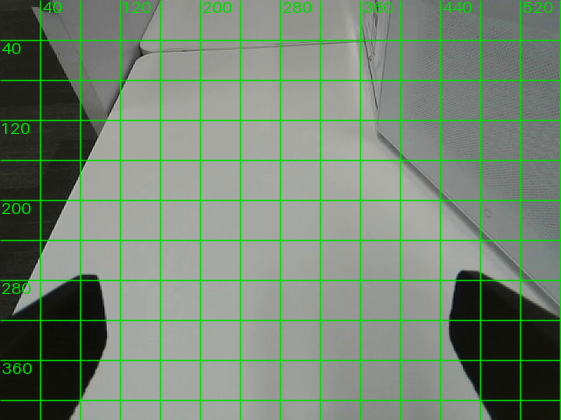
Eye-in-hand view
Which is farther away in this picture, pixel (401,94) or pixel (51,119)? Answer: pixel (51,119)
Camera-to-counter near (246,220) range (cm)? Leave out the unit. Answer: 42.6
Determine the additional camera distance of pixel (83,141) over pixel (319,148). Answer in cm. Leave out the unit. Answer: 116.3
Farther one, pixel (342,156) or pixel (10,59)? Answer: pixel (10,59)
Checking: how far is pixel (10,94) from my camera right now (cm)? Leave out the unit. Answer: 182.5
